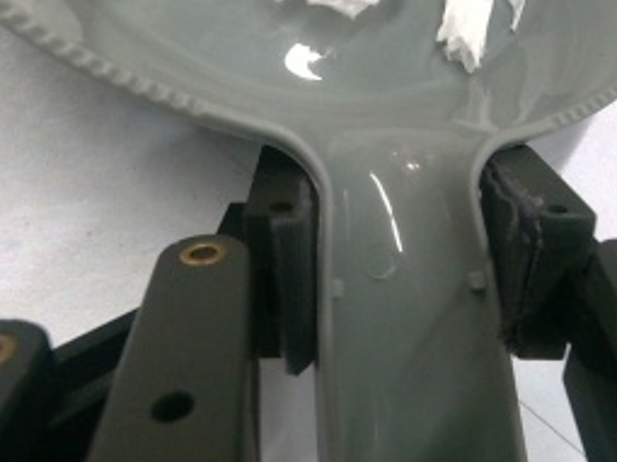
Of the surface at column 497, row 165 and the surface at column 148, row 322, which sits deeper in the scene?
The surface at column 497, row 165 is farther.
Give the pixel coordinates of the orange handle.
No orange handle in view, so I can't say.
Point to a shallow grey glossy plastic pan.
column 354, row 117
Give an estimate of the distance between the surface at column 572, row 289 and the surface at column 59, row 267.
roughly 9.1 cm
